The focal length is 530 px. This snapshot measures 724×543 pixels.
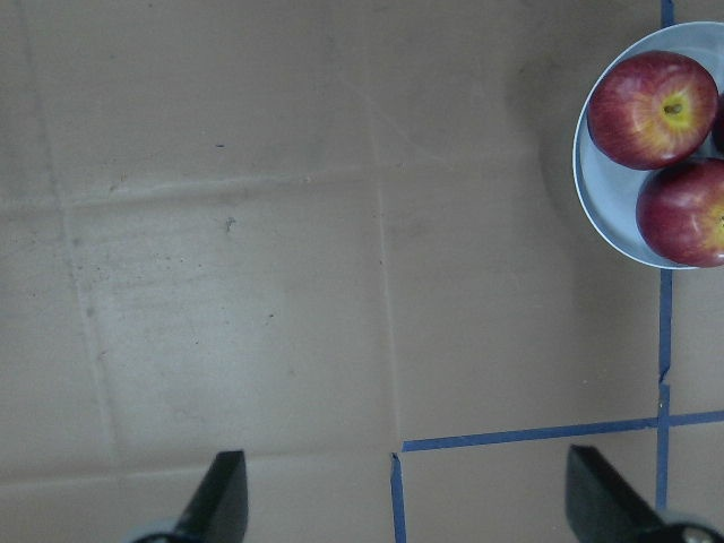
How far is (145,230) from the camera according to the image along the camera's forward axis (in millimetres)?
419

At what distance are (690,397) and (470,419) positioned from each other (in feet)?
0.635

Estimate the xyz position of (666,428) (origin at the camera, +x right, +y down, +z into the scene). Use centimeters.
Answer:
(26.7, 13.7, 46.1)

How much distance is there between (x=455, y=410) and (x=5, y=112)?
43.2cm

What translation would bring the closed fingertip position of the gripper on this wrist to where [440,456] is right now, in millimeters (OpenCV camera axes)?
(56, 103, 301)

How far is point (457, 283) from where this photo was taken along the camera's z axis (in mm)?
432

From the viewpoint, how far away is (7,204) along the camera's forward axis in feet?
1.358

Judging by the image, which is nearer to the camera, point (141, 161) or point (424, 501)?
point (141, 161)

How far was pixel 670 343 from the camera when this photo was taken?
1.462 ft

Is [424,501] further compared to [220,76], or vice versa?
[424,501]

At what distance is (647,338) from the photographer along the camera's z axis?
0.445m

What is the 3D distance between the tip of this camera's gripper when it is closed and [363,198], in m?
0.283

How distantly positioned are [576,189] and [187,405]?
36.8 cm

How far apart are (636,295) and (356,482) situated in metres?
0.288

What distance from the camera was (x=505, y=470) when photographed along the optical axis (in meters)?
0.466

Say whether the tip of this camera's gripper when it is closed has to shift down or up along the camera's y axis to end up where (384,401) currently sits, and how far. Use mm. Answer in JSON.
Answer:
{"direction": "down", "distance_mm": 52}

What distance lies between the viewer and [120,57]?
0.394 m

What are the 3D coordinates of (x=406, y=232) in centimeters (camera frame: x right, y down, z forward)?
(3.5, -3.3, 42.3)

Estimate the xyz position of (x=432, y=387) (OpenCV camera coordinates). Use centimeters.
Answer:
(5.9, 9.8, 44.9)

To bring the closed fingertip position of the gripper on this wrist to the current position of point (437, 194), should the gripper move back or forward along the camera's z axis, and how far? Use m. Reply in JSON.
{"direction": "forward", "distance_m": 0.258}

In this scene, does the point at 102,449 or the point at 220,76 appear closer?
the point at 220,76

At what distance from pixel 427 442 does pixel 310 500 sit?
0.117 metres

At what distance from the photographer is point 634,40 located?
397 millimetres

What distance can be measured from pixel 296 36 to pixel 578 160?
232 mm

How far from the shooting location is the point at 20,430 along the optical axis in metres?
0.450
